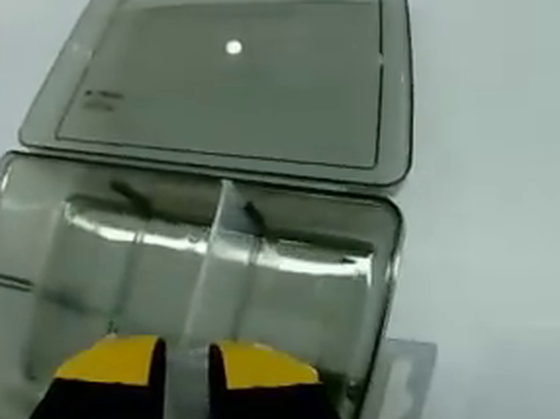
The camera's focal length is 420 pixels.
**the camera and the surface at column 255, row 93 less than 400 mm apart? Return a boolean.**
true

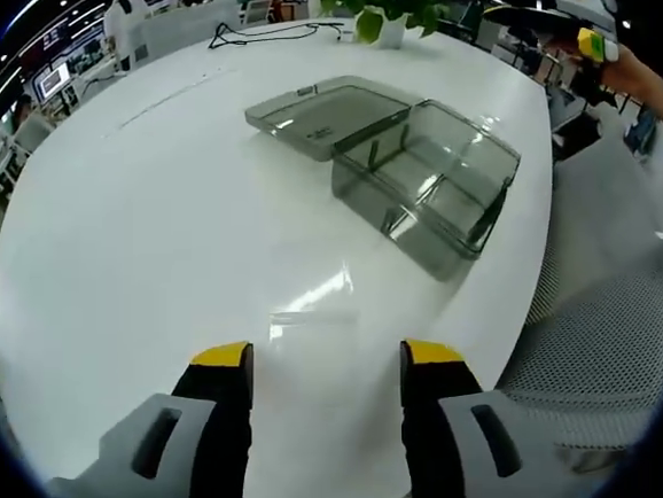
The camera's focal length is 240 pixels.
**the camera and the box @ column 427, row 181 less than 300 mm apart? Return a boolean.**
true

